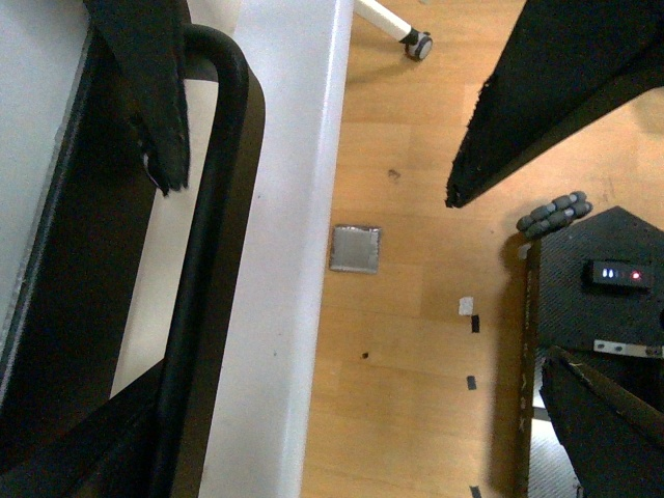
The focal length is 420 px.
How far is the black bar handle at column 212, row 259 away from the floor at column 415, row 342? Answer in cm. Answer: 92.7 cm
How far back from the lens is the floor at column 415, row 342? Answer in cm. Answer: 96.1 cm
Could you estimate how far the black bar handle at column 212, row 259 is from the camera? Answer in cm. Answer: 8.3 cm
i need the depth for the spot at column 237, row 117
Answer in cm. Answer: 8.9 cm
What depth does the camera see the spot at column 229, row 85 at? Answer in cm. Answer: 9.0 cm
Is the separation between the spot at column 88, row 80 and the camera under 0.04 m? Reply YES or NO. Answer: NO
